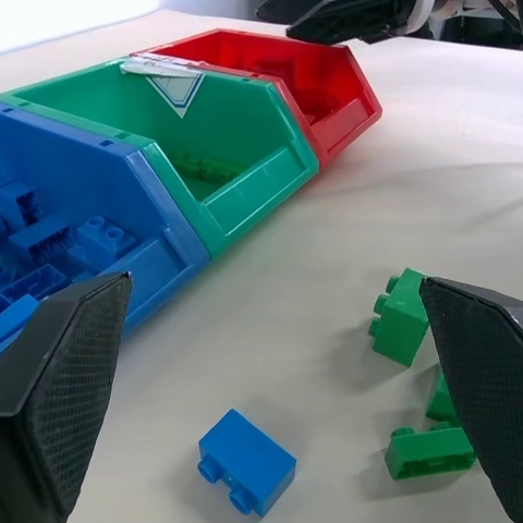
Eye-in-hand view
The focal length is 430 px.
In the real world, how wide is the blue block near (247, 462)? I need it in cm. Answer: 2 cm.
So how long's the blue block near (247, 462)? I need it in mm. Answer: 33 mm.
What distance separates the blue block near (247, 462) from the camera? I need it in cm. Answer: 15 cm.
